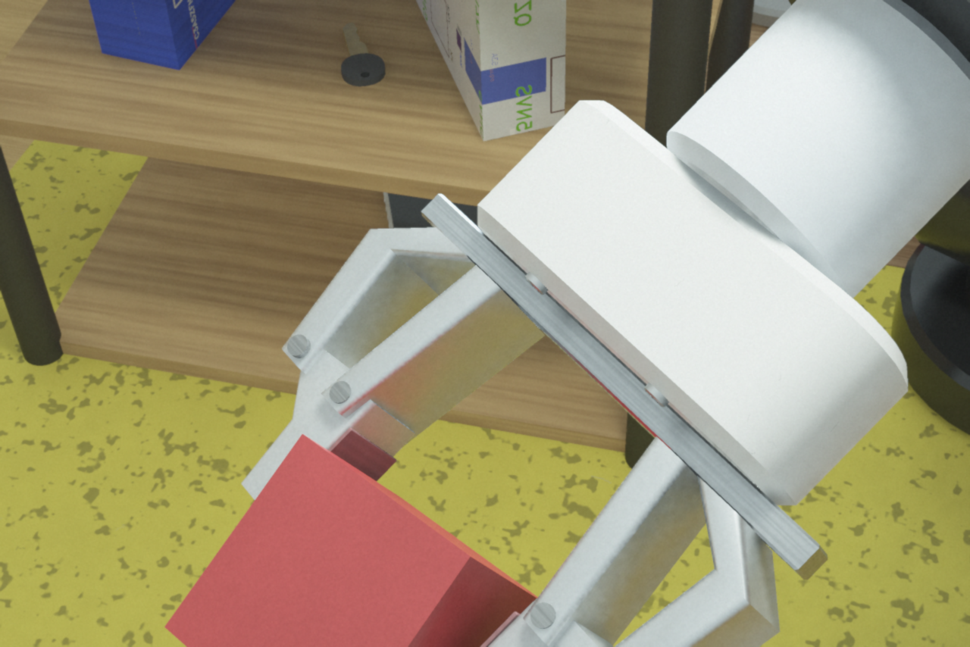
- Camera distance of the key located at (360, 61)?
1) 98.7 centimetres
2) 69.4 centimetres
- 2
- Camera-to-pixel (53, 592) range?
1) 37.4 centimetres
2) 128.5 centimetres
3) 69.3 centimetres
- 3
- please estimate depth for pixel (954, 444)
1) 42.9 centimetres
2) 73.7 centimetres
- 2
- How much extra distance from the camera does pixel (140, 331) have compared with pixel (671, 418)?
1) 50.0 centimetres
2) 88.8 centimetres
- 1
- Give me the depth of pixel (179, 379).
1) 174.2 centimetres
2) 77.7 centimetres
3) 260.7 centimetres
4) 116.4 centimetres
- 2
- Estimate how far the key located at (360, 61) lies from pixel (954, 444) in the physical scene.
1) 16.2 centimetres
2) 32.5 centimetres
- 2
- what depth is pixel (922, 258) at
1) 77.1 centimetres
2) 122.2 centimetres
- 1
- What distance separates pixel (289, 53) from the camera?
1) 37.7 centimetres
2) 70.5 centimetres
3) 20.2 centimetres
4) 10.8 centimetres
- 2
